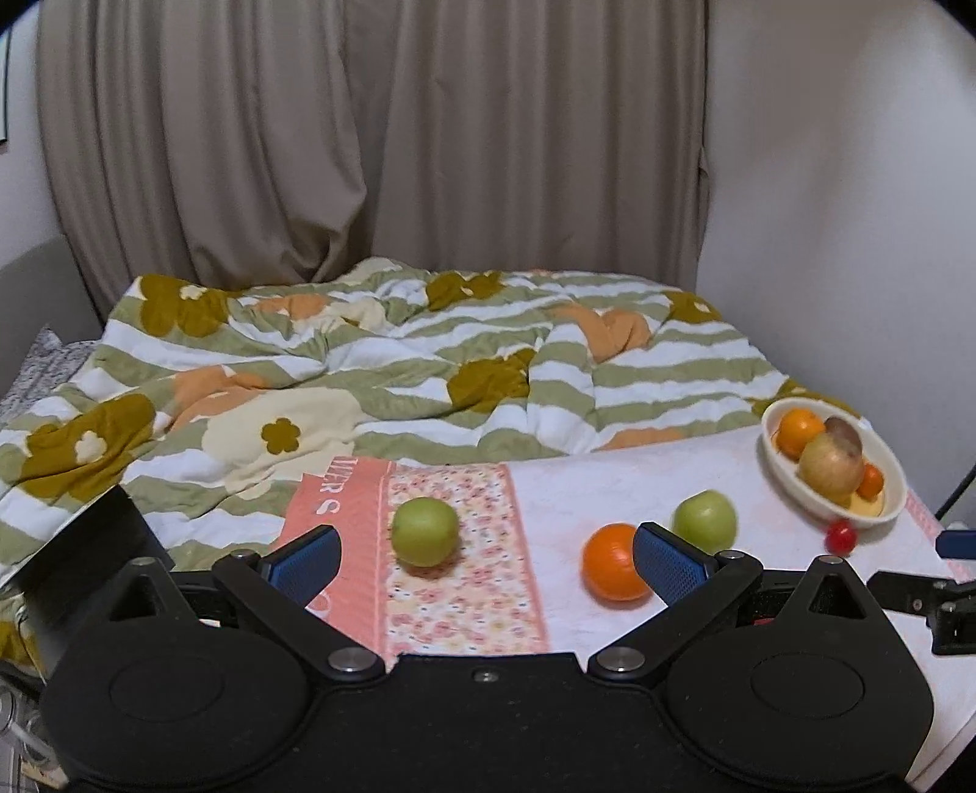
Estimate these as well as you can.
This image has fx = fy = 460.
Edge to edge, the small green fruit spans 5.0 centimeters.
